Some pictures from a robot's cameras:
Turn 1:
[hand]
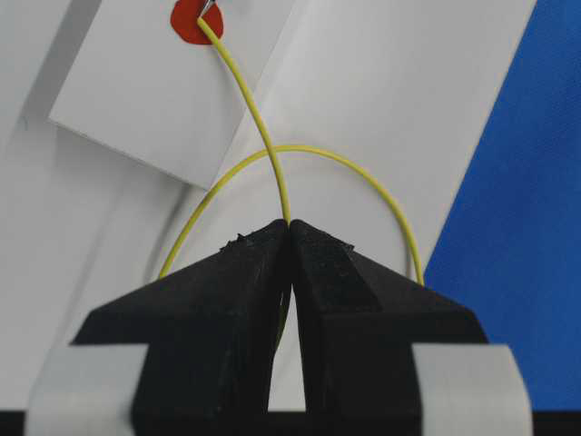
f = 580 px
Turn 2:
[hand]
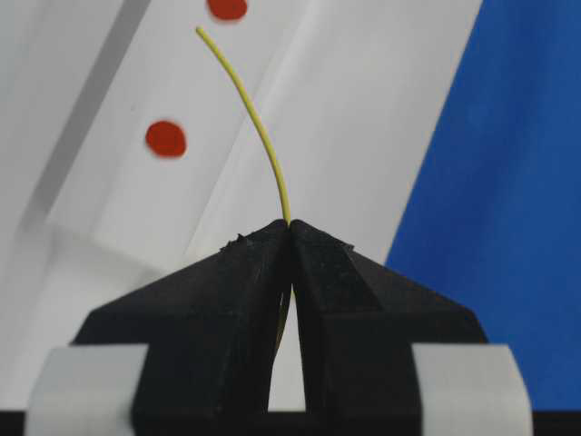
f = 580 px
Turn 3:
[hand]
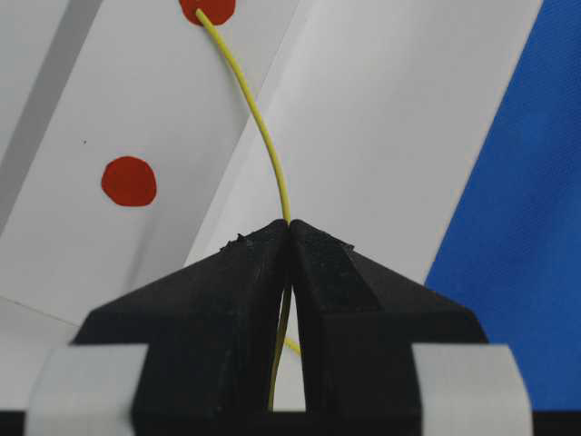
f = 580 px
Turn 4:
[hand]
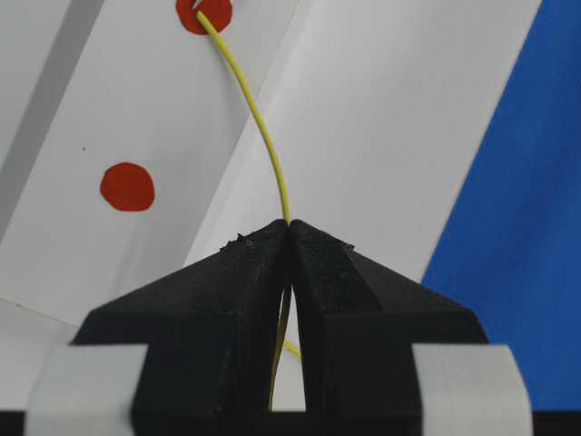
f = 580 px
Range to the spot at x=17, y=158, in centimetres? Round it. The distance between the camera and the spot at x=17, y=158 comes out to 19 cm.
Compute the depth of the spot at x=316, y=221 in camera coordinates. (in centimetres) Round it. Relative to the camera, the spot at x=316, y=221 sits at a depth of 21 cm.
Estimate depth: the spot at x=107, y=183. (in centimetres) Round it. The depth at the spot at x=107, y=183 is 18 cm.
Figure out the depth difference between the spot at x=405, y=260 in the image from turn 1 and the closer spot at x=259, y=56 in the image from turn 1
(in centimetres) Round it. Relative to the camera, the spot at x=405, y=260 in the image from turn 1 is deeper than the spot at x=259, y=56 in the image from turn 1 by 3 cm.
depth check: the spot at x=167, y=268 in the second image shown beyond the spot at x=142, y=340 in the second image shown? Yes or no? Yes
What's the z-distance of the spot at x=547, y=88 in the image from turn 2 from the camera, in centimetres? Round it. The distance from the camera to the spot at x=547, y=88 in the image from turn 2 is 30 cm.
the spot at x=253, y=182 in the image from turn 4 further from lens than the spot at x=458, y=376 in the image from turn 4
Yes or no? Yes
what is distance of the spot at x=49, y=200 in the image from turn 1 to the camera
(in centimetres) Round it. From where the picture was taken, the spot at x=49, y=200 in the image from turn 1 is about 19 cm away.
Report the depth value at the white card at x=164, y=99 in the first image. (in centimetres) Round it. The white card at x=164, y=99 in the first image sits 18 cm from the camera.
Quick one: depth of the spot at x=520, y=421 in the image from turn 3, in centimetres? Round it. Seen from the camera, the spot at x=520, y=421 in the image from turn 3 lies at a depth of 6 cm.
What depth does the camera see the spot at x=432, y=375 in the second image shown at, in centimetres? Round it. The distance between the camera and the spot at x=432, y=375 in the second image shown comes out to 7 cm.
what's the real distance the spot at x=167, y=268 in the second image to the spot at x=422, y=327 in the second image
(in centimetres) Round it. Taking depth into account, the spot at x=167, y=268 in the second image and the spot at x=422, y=327 in the second image are 17 cm apart.
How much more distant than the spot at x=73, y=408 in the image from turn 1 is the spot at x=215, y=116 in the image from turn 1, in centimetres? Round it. The difference in camera distance, the spot at x=215, y=116 in the image from turn 1 minus the spot at x=73, y=408 in the image from turn 1, is 12 cm.
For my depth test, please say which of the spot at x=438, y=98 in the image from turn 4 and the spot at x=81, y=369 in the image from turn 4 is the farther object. Between the spot at x=438, y=98 in the image from turn 4 and the spot at x=81, y=369 in the image from turn 4, the greater distance from the camera belongs to the spot at x=438, y=98 in the image from turn 4.
